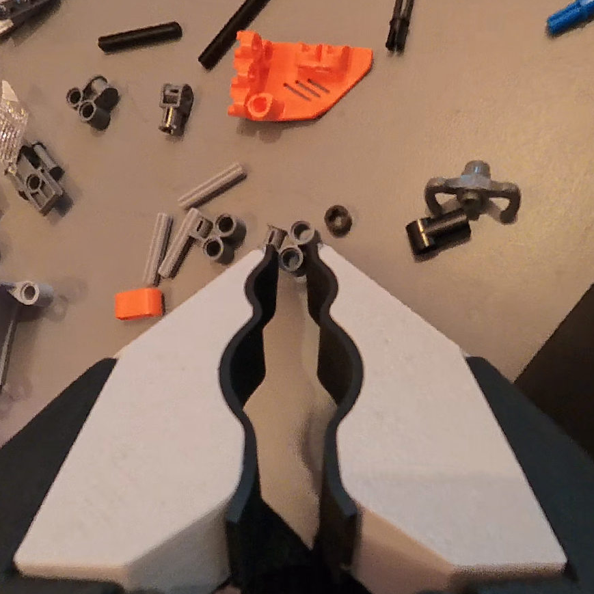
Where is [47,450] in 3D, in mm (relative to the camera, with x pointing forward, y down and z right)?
(77, 22, -35)

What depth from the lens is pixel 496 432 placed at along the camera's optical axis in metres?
0.080

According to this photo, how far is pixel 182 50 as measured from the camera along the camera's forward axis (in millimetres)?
186

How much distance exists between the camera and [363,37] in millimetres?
166

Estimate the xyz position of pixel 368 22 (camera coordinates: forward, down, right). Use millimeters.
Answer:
(166, -81, 21)

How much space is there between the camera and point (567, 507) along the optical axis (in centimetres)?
6.9

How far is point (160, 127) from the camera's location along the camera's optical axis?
0.178m

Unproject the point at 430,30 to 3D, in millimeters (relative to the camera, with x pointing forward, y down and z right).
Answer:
(159, -76, 38)

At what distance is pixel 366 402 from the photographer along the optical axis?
0.085 m

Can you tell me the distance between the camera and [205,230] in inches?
6.66

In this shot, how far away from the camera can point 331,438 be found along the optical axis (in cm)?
7.9

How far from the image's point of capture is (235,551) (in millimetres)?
72
